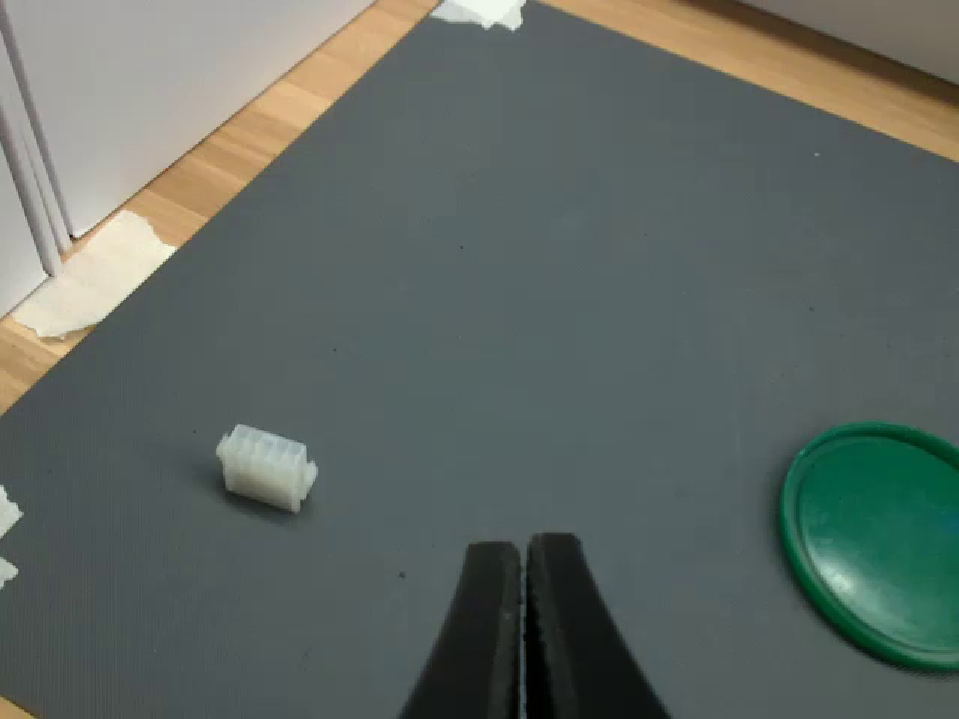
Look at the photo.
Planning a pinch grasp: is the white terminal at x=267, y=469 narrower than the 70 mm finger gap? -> Yes
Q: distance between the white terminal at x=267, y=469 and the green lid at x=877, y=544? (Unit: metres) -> Best guess: 0.199 m.
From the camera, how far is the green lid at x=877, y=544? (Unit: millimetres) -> I'd say 303 mm.
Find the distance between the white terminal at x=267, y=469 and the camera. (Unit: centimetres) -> Maybe 27.5 cm.
